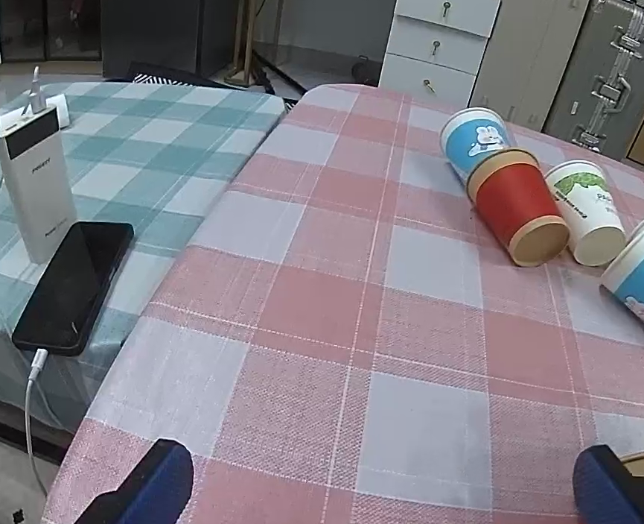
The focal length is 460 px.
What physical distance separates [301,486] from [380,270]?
6.64 inches

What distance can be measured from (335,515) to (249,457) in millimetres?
51

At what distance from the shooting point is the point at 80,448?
20.0 cm

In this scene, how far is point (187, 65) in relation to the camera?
67.16 inches

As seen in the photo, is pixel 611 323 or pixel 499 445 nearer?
pixel 499 445

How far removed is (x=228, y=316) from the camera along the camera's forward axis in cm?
27.7

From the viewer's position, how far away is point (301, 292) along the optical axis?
30.0cm

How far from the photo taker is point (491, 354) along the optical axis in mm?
276

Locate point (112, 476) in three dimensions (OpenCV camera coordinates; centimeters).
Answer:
(-10.7, 10.0, 19.1)

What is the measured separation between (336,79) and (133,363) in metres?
1.931

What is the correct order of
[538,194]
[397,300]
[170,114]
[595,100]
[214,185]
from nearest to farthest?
[397,300] → [538,194] → [214,185] → [170,114] → [595,100]

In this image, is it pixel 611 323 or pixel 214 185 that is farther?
pixel 214 185

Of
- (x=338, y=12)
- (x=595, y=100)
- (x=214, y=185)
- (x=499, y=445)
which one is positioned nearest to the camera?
(x=499, y=445)

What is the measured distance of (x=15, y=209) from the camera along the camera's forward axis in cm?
37.8

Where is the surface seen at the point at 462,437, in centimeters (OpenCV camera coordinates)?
(7.6, 9.5, 22.8)

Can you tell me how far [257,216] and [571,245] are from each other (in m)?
0.267

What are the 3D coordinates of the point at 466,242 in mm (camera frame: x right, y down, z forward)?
(118, -17, 365)

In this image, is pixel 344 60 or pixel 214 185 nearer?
pixel 214 185

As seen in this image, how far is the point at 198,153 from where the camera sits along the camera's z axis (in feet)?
1.974

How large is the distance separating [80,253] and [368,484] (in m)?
0.363

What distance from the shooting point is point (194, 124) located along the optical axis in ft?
2.206

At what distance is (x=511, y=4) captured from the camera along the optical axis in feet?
4.294

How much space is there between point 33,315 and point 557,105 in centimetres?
171.0
